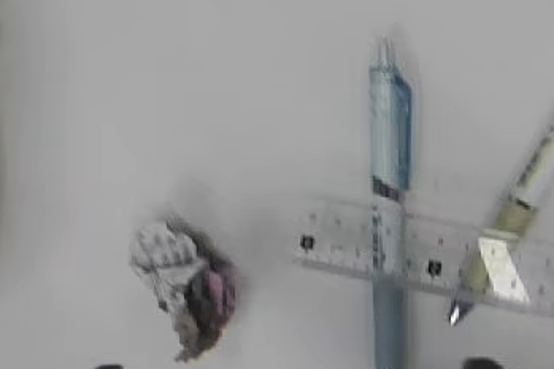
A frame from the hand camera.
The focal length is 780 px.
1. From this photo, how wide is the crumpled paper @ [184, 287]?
0.034 metres.
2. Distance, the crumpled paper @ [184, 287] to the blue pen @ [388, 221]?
0.083 metres.
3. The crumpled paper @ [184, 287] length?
0.053 metres.
